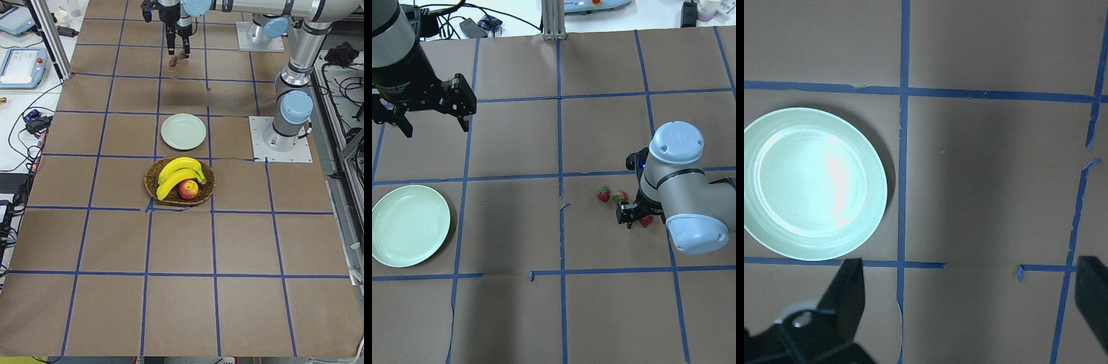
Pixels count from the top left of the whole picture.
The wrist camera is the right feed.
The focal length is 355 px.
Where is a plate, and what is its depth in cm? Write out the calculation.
Location: (808, 182)
Edges: (806, 107), (806, 260)
Apparent span = 260 - 107 = 153 px
Real span ~ 20.0 cm
Distance from the camera = focal length * real span / apparent span = 355 * 20.0 / 153 = 46.4 cm
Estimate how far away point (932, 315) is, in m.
0.52
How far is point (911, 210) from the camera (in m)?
0.47
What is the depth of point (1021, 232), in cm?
48.8
